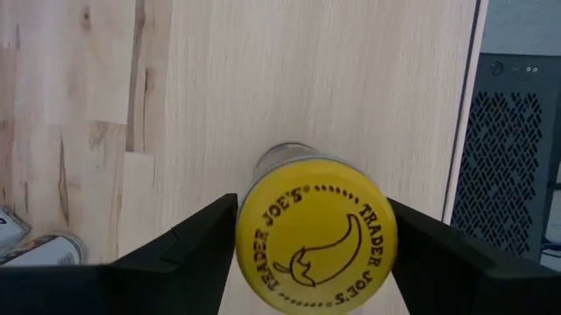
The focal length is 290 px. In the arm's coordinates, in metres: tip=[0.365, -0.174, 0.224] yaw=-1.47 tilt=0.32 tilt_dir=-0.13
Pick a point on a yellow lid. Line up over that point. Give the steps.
Yellow lid: at (316, 230)
Going straight down, the gripper lands at: (309, 207)
Gap right in the picture ~ -0.003 m
Gap up in the picture ~ 0.001 m
Picture right, in the arm's axes = (cos(yaw), sin(yaw)) = (cos(-1.47), sin(-1.47)) = (0.101, -0.995)
Picture up, in the arm's axes = (-sin(yaw), cos(yaw)) = (0.995, 0.101)
Move = gap right * picture right + gap up * picture up = -0.003 * (0.101, -0.995) + 0.001 * (0.995, 0.101) = (0.001, 0.003) m
Goal = tip + move = (0.365, -0.174) + (0.001, 0.003) = (0.366, -0.171) m
Length of the move = sqrt(0.001**2 + 0.003**2) = 0.003 m
Lined up before the move (within 0.02 m)? 0.003 < 0.02, so yes
